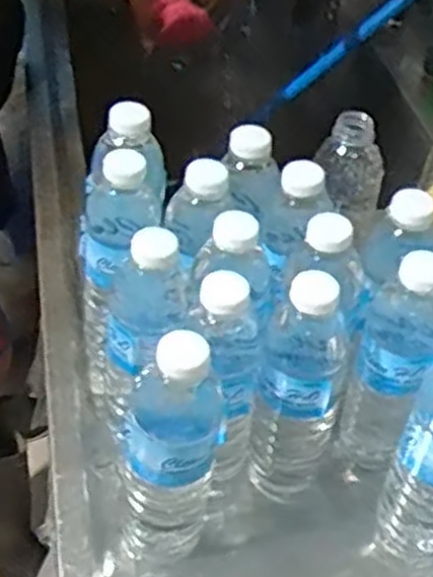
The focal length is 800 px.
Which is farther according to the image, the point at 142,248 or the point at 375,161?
the point at 375,161

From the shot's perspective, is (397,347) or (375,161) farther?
(375,161)

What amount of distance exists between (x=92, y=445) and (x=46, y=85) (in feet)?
1.982

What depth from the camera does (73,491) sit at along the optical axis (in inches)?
24.32

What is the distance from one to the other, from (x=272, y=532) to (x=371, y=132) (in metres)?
0.330

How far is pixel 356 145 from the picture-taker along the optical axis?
65.9cm

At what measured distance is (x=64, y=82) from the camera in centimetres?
108.4

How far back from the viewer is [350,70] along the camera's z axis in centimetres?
121.0

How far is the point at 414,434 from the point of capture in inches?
20.81

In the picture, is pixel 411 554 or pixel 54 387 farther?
pixel 54 387

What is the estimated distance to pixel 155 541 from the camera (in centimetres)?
59.3

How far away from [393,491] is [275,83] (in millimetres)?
779

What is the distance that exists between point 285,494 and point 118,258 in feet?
0.759

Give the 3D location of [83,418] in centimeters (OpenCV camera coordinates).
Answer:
(-11.3, 11.1, 68.2)

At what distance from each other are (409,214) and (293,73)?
0.688 m

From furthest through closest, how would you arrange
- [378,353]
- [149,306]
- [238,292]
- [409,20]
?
1. [409,20]
2. [149,306]
3. [378,353]
4. [238,292]

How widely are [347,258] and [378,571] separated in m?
0.239

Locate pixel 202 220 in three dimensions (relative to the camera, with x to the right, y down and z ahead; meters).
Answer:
(-0.011, -0.051, 0.616)

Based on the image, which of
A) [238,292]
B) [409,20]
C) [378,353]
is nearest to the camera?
[238,292]

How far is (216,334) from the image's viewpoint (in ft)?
1.824

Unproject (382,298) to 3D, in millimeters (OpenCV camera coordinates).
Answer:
(120, 8, 579)

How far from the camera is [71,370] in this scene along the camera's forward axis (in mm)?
704

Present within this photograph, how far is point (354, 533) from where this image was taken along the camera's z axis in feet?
2.032
